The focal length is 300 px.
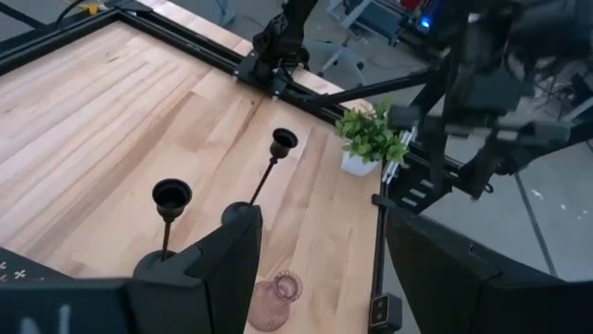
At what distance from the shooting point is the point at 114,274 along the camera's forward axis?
0.388 meters

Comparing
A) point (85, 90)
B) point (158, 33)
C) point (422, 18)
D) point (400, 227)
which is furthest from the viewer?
point (422, 18)

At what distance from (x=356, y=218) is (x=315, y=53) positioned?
250.0cm

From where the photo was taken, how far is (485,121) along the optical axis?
1.054 ft

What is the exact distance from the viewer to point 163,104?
60.0 cm

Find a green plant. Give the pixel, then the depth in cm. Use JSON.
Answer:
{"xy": [371, 139], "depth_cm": 59.4}

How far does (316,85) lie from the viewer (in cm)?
84.5

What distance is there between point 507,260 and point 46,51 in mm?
774

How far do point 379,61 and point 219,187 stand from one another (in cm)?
326.9

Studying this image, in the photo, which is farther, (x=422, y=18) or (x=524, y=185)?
(x=422, y=18)

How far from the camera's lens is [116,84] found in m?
0.585

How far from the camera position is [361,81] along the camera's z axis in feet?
9.367

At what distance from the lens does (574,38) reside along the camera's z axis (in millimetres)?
275

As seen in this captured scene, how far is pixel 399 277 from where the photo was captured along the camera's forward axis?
0.095m

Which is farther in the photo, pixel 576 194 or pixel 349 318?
pixel 576 194

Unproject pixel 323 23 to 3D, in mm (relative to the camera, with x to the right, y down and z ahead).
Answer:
(278, -1634, 3335)

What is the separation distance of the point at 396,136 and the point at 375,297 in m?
0.308

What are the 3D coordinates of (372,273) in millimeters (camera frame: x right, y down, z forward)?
(133, 185, 538)
